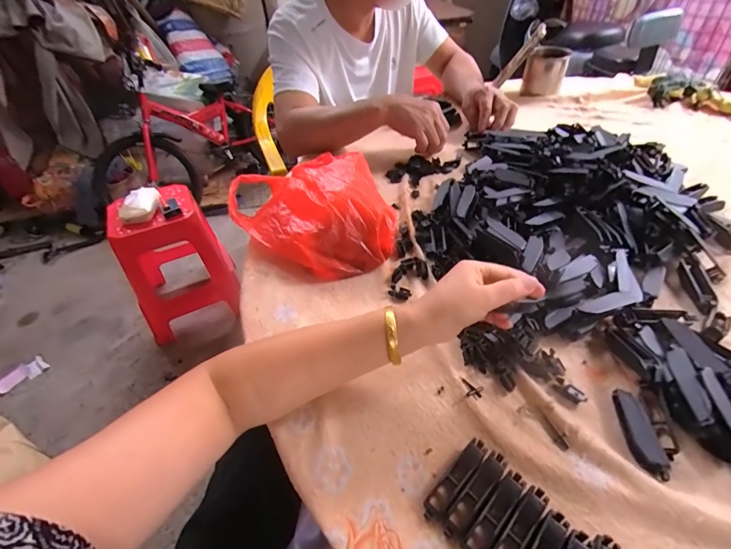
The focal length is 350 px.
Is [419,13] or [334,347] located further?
[419,13]

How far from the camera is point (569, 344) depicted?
0.38 m

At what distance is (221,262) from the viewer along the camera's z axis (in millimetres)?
1278

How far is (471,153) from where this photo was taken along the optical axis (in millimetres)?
675

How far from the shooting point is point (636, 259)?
0.45 metres

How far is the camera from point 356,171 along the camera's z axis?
51.4 centimetres

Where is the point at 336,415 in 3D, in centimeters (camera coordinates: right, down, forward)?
(-2.9, 13.9, 34.9)

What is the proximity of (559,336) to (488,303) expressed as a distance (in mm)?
139

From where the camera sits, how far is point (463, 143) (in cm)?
69.6

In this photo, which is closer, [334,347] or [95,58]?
[334,347]

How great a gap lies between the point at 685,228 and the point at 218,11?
212.8 cm

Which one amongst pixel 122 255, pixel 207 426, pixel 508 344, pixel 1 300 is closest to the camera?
pixel 207 426

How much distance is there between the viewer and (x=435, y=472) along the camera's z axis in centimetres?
31.0

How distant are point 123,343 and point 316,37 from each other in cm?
118.4

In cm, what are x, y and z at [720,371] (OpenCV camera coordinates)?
(31.5, 8.6, 31.4)

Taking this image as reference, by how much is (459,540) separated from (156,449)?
0.24m

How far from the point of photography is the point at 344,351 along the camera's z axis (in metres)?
0.33

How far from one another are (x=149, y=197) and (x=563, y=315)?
3.985 ft

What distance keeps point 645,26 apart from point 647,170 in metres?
1.18

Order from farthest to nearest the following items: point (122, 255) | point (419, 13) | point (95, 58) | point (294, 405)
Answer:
point (95, 58)
point (122, 255)
point (419, 13)
point (294, 405)

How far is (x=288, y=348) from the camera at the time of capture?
324 mm

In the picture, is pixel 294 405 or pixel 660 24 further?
pixel 660 24

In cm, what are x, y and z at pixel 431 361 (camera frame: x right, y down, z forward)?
(7.1, 9.3, 38.1)
